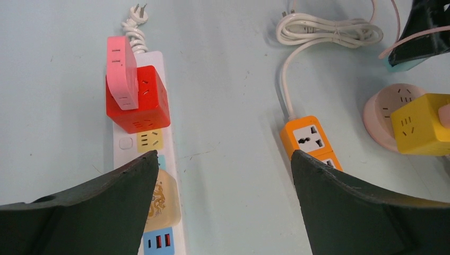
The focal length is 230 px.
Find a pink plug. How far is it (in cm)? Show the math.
Location: (121, 60)
Endpoints: (119, 36), (123, 109)
Size in pixels = √((123 - 119)² + (109 - 36)²) = 73 px
True size ≈ 7.2 cm
Distance from the camera = focal length × true size / size in pixels = 230 × 7.2 / 73 = 22.7 cm
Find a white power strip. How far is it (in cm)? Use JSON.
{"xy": [150, 58], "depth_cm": 34.9}
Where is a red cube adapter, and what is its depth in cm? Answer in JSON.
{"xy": [149, 118], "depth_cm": 27.4}
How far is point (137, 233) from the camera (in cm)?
11.6
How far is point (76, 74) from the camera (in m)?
0.374
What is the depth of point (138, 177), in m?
0.117
